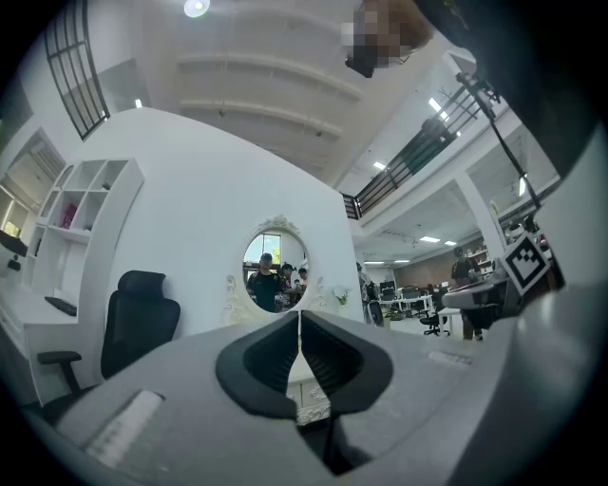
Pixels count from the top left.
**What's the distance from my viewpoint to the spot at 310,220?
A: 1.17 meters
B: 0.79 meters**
A

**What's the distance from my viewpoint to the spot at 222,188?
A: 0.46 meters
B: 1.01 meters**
B

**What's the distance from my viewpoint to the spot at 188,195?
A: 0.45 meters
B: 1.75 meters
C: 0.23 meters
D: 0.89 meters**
D

